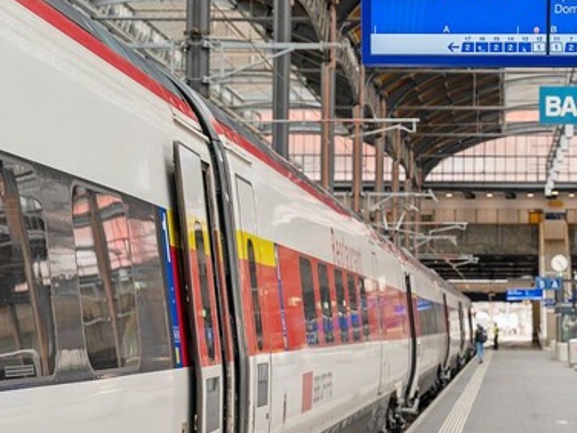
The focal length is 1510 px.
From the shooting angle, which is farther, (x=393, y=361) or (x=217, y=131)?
(x=393, y=361)

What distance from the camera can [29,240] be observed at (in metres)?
6.31

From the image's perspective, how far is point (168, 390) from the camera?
8.28 m

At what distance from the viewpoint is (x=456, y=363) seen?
54292 millimetres

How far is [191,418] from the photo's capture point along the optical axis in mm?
8820

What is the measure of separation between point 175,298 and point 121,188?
1201mm

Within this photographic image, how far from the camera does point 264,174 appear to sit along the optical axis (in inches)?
490

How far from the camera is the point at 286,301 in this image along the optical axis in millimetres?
12746

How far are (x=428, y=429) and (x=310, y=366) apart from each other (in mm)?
13446

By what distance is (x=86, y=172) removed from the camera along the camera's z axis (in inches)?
281

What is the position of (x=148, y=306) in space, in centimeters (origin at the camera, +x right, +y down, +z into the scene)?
(-74, 48, 809)

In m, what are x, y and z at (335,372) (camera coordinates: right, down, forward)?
(0.49, 1.63, 15.89)

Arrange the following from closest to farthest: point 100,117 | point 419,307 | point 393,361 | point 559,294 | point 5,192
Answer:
1. point 5,192
2. point 100,117
3. point 393,361
4. point 419,307
5. point 559,294

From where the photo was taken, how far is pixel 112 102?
25.2 ft

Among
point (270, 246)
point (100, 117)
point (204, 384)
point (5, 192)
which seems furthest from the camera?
point (270, 246)

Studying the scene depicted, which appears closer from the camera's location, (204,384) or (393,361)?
(204,384)

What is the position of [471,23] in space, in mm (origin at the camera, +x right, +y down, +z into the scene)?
(1835, -1929, 15060)

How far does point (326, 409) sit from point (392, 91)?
159 ft

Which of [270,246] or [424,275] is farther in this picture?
[424,275]

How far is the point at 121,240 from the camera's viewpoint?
25.1ft

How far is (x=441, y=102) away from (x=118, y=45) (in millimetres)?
63162

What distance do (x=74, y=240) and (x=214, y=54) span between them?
42.5 meters

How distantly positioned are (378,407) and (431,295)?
52.7 ft
